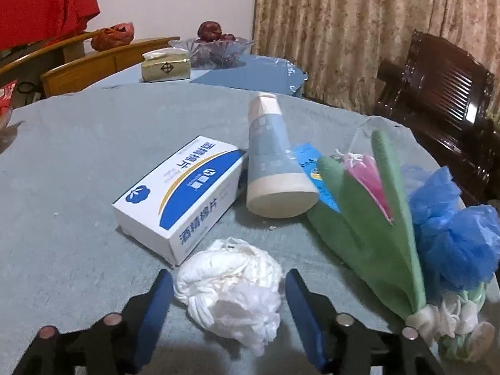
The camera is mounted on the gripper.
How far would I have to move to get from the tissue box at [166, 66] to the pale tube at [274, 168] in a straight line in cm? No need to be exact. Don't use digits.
forty-eight centimetres

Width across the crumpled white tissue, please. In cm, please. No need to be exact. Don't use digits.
five centimetres

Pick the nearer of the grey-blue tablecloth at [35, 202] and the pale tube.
the pale tube

